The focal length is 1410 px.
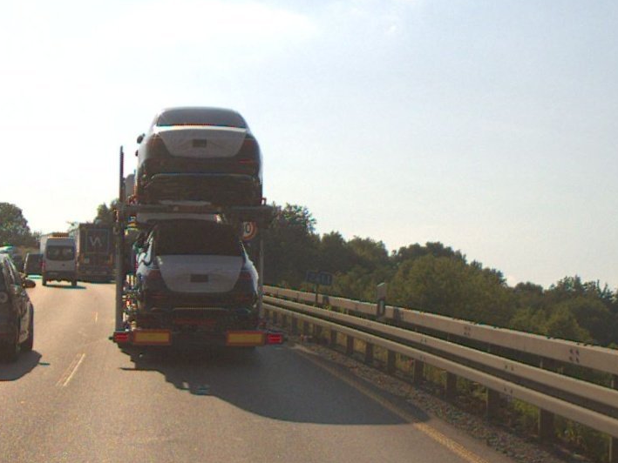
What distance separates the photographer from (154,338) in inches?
798

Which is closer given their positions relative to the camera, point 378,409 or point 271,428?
point 271,428

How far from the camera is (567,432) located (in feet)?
42.3

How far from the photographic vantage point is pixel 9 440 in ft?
38.5

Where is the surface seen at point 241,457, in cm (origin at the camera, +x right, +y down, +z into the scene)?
(-54, 172, 1123)

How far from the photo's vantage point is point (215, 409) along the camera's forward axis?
1459 centimetres

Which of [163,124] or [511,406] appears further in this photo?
[163,124]

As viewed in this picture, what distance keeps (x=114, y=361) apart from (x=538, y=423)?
28.7 feet

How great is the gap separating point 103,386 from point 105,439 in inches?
203

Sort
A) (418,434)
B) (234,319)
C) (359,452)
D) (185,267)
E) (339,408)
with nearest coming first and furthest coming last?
1. (359,452)
2. (418,434)
3. (339,408)
4. (185,267)
5. (234,319)

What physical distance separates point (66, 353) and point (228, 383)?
5.51 m

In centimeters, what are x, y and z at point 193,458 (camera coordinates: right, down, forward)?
(-91, 171, 1101)

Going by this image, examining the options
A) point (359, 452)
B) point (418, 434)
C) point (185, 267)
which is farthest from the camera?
point (185, 267)

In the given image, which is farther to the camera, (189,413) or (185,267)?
(185,267)

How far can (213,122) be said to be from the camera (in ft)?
67.0

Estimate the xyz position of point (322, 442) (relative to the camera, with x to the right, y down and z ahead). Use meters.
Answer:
(0.11, 1.74, 12.11)

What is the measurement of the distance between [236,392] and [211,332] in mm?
5529

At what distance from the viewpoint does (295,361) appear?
21.7 metres

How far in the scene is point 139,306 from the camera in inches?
855

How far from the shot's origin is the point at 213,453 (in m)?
11.3

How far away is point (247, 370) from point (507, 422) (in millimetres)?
6682

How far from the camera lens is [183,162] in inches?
791

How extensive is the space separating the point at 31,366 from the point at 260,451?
345 inches
